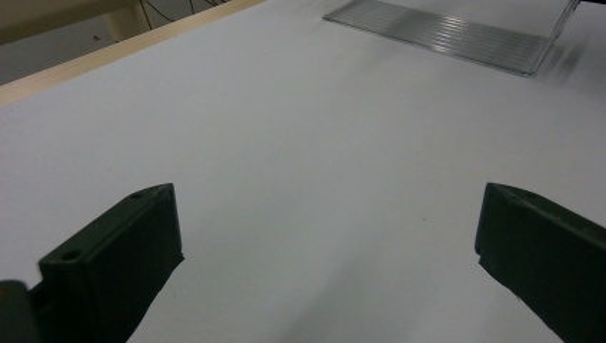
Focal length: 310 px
Please identify which of pixel (109, 127) and pixel (210, 222) is nearest the camera.
pixel (210, 222)

Please compute the straight-line distance between pixel (32, 217) and pixel (578, 116). Give it in mm. Number only.
421

which is nearer, pixel (32, 217) or pixel (45, 16)
pixel (32, 217)

Is pixel (227, 315) more than 73mm from where the picture was taken? Reply YES or NO.
YES

